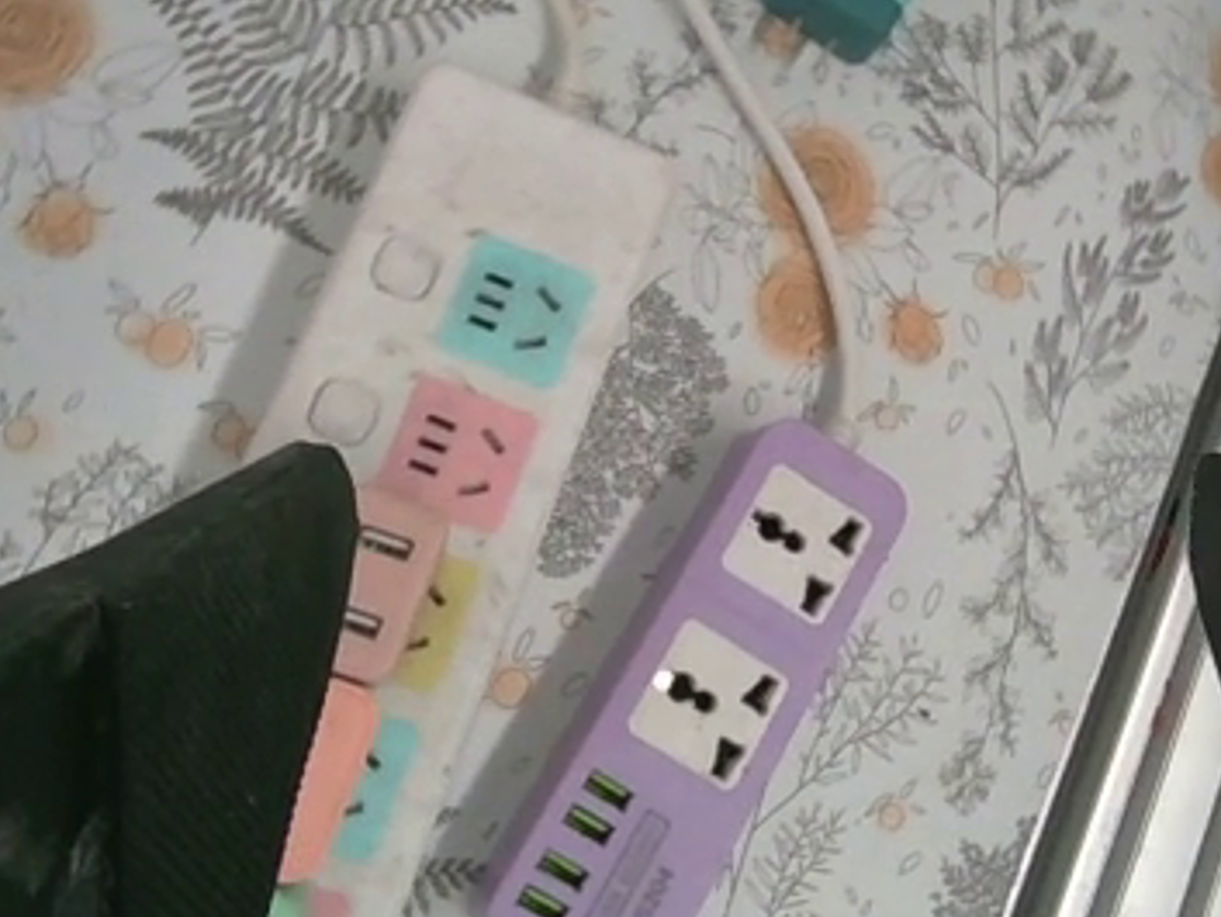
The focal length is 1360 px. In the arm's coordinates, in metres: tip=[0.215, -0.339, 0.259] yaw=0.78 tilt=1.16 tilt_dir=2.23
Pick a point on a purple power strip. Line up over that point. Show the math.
Purple power strip: at (617, 849)
Going straight down, the gripper lands at: (532, 607)
Error right in the picture ~ 0.022 m
Error up in the picture ~ -0.061 m
Picture right, in the arm's axes = (cos(yaw), sin(yaw)) = (cos(0.78), sin(0.78)) = (0.711, 0.703)
Picture up, in the arm's axes = (-sin(yaw), cos(yaw)) = (-0.703, 0.711)
Move = error right * picture right + error up * picture up = 0.022 * (0.711, 0.703) + (-0.061) * (-0.703, 0.711) = (0.059, -0.028) m
New position = tip + move = (0.215, -0.339) + (0.059, -0.028) = (0.274, -0.367) m
Distance to move = sqrt(0.059**2 + (-0.028)**2) = 0.065 m
Lined up to begin with (within 0.02 m)? 0.065 >= 0.02, so no
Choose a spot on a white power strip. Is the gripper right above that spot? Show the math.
White power strip: at (447, 365)
Going straight down, the gripper lands at: (532, 607)
Error right in the picture ~ -0.029 m
Error up in the picture ~ 0.061 m
Picture right, in the arm's axes = (cos(yaw), sin(yaw)) = (cos(0.78), sin(0.78)) = (0.711, 0.703)
Picture up, in the arm's axes = (-sin(yaw), cos(yaw)) = (-0.703, 0.711)
Move = error right * picture right + error up * picture up = -0.029 * (0.711, 0.703) + 0.061 * (-0.703, 0.711) = (-0.064, 0.023) m
New position = tip + move = (0.215, -0.339) + (-0.064, 0.023) = (0.151, -0.316) m
Distance to move = sqrt((-0.064)**2 + 0.023**2) = 0.068 m
Lined up (within 0.02 m)? 0.068 >= 0.02, so no
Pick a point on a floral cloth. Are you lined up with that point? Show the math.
Floral cloth: at (50, 36)
Going straight down, the gripper lands at: (532, 607)
Error right in the picture ~ -0.145 m
Error up in the picture ~ 0.153 m
Picture right, in the arm's axes = (cos(yaw), sin(yaw)) = (cos(0.78), sin(0.78)) = (0.711, 0.703)
Picture up, in the arm's axes = (-sin(yaw), cos(yaw)) = (-0.703, 0.711)
Move = error right * picture right + error up * picture up = -0.145 * (0.711, 0.703) + 0.153 * (-0.703, 0.711) = (-0.211, 0.007) m
New position = tip + move = (0.215, -0.339) + (-0.211, 0.007) = (0.004, -0.332) m
Distance to move = sqrt((-0.211)**2 + 0.007**2) = 0.211 m
Lined up (within 0.02 m)? 0.211 >= 0.02, so no
